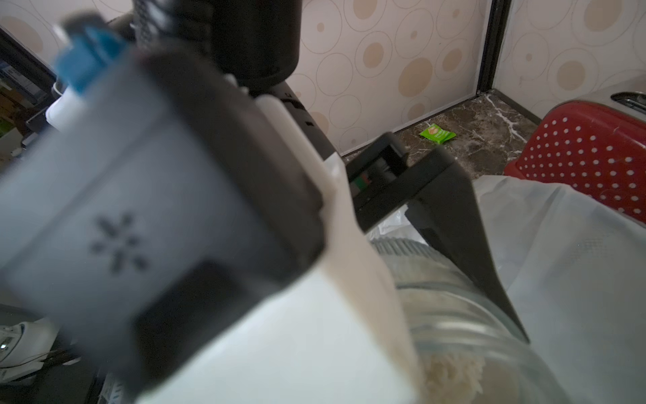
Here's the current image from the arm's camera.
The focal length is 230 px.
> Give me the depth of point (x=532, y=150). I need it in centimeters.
43.3 centimeters
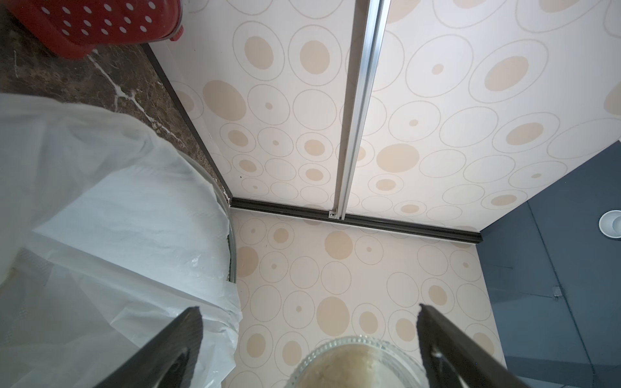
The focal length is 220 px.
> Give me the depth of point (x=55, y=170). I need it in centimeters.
7.2 centimeters
